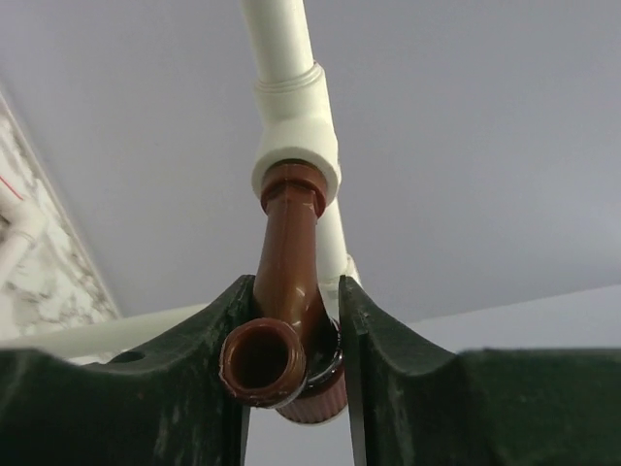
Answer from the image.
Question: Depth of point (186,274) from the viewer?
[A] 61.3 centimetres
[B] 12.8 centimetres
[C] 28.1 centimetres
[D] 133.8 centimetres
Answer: A

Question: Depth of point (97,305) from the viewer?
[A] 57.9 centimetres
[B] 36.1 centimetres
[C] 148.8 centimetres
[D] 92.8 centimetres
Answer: A

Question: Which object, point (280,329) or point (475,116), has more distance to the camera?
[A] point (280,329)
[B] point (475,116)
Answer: B

